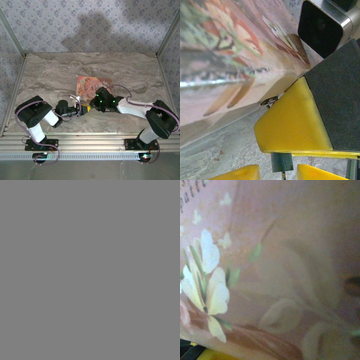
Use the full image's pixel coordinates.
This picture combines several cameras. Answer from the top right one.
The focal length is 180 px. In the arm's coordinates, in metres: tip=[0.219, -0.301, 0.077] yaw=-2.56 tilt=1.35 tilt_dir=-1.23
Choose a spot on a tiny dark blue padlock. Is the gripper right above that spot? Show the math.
Tiny dark blue padlock: at (282, 161)
Spot straight below the gripper: (277, 173)
Offset right in the image ≈ 0.003 m
Offset up in the image ≈ 0.009 m
Image right, in the arm's axes = (cos(yaw), sin(yaw)) = (cos(-2.56), sin(-2.56)) = (-0.836, -0.549)
Image up, in the arm's axes = (-sin(yaw), cos(yaw)) = (0.549, -0.836)
Move = offset right × image right + offset up × image up = 0.003 × (-0.836, -0.549) + 0.009 × (0.549, -0.836) = (0.002, -0.009) m
New position = tip + move = (0.219, -0.301) + (0.002, -0.009) = (0.221, -0.310) m
Length of the move = √(0.002² + (-0.009)²) = 0.009 m
Lined up (within 0.02 m)? 0.009 < 0.02, so yes
